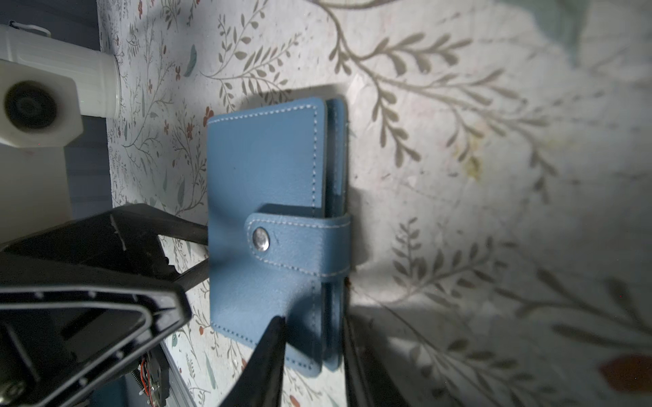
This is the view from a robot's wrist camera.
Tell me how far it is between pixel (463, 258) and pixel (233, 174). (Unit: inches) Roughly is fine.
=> 4 in.
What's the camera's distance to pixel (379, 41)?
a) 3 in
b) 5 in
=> a
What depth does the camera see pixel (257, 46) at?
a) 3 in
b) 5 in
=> b
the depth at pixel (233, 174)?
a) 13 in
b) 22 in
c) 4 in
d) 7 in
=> c
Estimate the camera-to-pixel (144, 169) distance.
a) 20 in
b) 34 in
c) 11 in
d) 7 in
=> c
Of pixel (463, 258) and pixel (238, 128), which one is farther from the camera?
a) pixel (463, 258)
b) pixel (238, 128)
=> b
